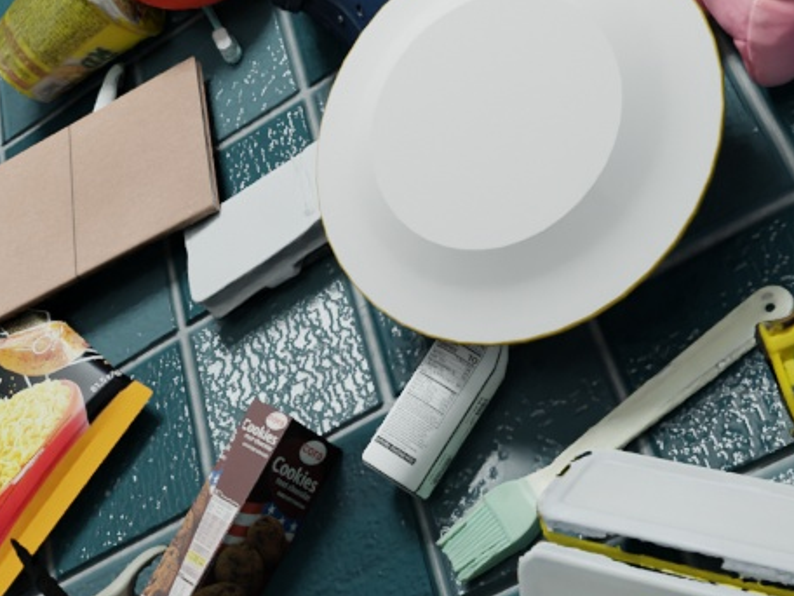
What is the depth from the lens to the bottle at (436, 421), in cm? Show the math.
Edge pixels: (502, 346), (408, 491)
Actual span across the line of sight ≈ 9.2 cm
Span in pixels = √((502 − 408)² + (491 − 346)²) = 173 px
Focal length ≈ 1600 px
Distance from the camera = focal length × actual span / span in pixels = 1600 × 9.2 / 173 = 85.1 cm
